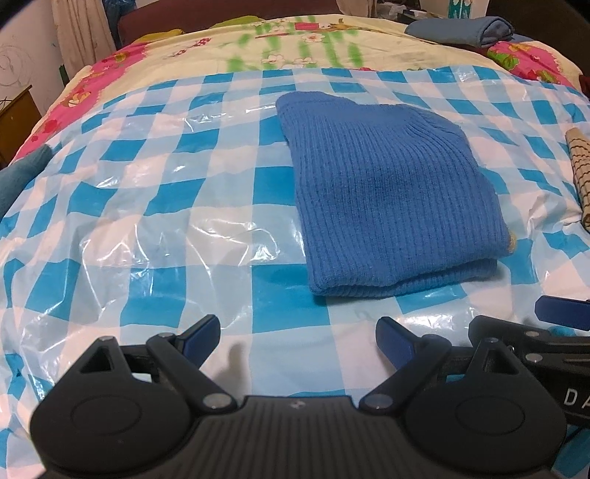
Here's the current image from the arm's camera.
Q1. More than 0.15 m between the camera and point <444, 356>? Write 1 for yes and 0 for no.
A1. 0

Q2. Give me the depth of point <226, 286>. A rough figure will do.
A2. around 21 cm

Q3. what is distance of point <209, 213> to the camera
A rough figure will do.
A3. around 23 cm

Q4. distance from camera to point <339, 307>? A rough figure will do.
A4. around 20 cm

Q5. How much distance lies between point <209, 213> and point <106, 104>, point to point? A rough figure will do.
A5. around 45 cm

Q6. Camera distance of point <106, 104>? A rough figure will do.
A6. around 40 cm

